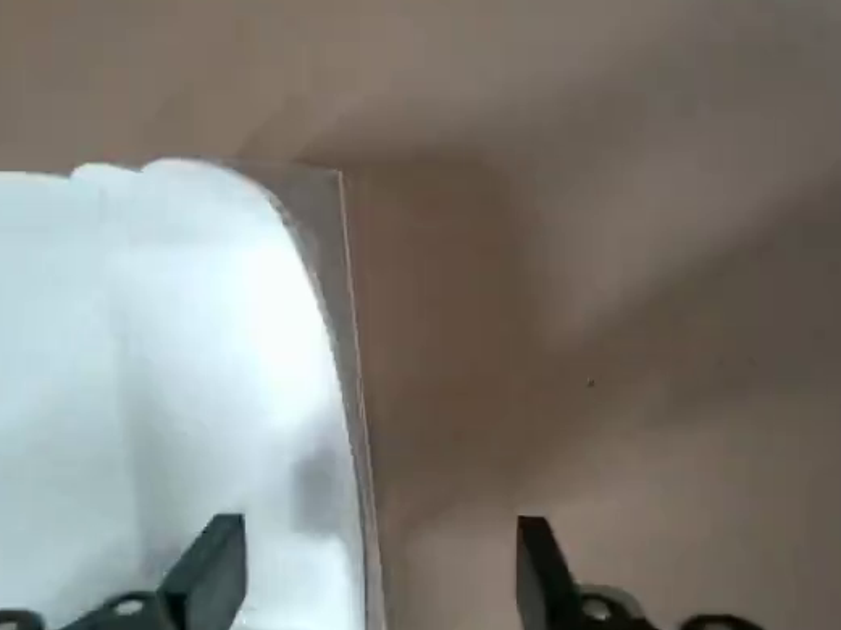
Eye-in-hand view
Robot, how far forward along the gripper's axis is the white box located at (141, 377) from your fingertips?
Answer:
The approach depth from the fingertips to the white box is about 0.9 cm.
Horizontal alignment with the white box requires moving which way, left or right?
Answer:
With the gripper as reference, the white box sits to the left.
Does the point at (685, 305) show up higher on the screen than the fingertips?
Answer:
Yes.
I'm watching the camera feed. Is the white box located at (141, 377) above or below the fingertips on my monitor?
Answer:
In the photo, the white box located at (141, 377) is above the fingertips.
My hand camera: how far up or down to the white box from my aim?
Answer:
Seen from the wrist camera, the white box sits off the gripper axis vertically, at 3.9 cm up.
